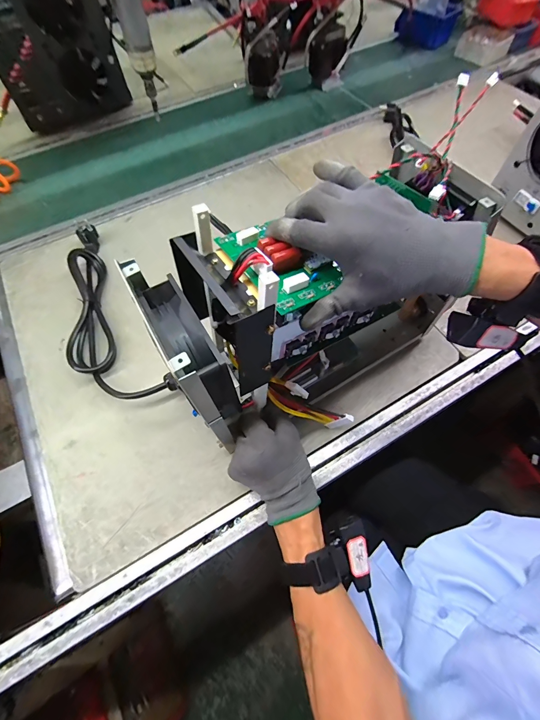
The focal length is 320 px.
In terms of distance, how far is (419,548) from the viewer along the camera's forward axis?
0.45 meters

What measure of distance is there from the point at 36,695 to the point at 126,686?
0.954 ft

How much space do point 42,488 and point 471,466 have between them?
61.19 inches

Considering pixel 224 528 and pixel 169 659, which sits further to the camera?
pixel 169 659

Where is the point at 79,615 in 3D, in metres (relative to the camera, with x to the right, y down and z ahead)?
(-0.218, 0.293, 0.366)

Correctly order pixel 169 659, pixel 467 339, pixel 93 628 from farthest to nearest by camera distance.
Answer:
pixel 169 659 → pixel 93 628 → pixel 467 339

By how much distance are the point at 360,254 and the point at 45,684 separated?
0.76 metres

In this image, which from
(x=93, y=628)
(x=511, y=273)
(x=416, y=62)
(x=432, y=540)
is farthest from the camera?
(x=416, y=62)

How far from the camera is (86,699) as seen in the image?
58.1cm

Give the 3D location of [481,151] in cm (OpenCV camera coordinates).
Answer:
(51.5, -50.7, 77.6)

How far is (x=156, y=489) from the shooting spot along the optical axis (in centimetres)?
41.5

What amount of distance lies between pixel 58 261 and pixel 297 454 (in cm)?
56.8

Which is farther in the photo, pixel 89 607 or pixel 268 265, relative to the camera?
pixel 89 607

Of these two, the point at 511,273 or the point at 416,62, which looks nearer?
the point at 511,273

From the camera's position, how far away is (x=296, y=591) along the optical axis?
33.5 cm

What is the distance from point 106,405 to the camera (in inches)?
18.49

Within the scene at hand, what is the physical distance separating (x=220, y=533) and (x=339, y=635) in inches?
6.47

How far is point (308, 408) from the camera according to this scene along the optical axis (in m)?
0.40

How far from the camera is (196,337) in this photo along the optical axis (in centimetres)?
27.6

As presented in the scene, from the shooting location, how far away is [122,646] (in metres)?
0.73

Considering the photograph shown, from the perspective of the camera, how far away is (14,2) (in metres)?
0.66

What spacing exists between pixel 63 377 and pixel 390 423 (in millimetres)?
490

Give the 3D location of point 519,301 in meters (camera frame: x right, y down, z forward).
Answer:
(0.209, -0.049, 0.268)
